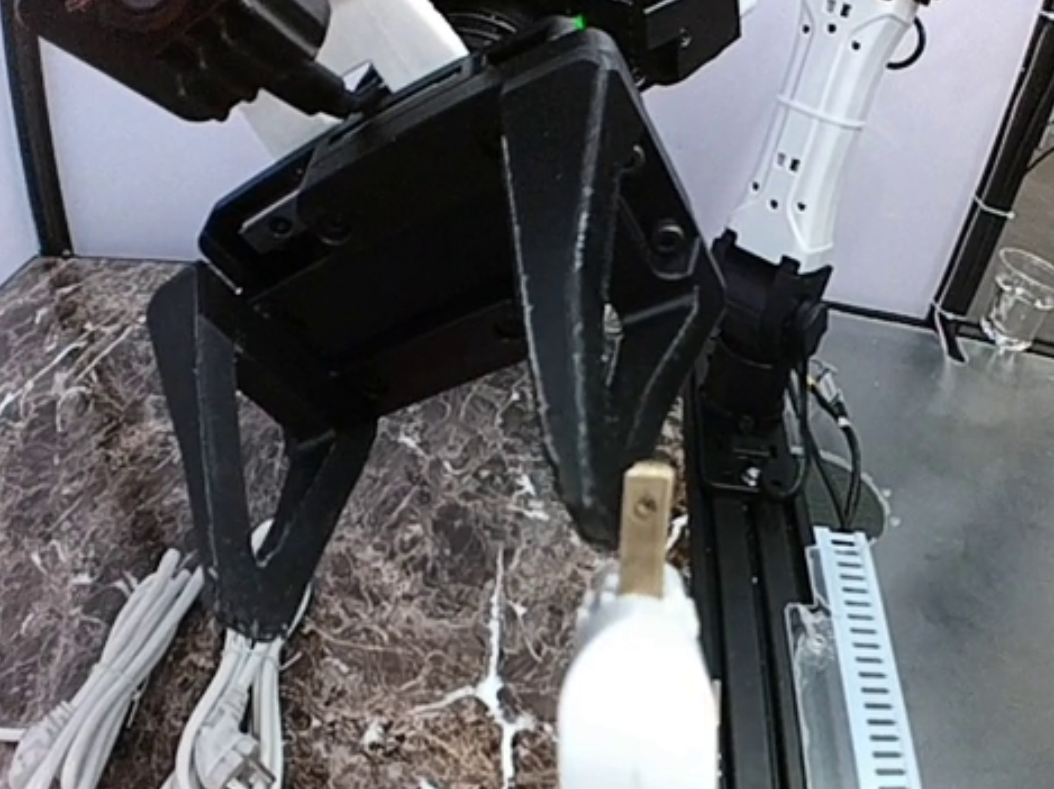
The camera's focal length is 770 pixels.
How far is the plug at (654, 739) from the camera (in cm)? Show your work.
Actual span ≈ 1.7 cm
Opposite edges: (557, 736), (717, 741)
Span in pixels = √((717 - 557)² + (741 - 736)²) = 160 px
Depth = focal length × actual span / span in pixels = 770 × 1.7 / 160 = 8.2 cm
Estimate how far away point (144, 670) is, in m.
0.340
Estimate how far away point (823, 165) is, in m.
0.439
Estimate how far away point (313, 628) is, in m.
0.404
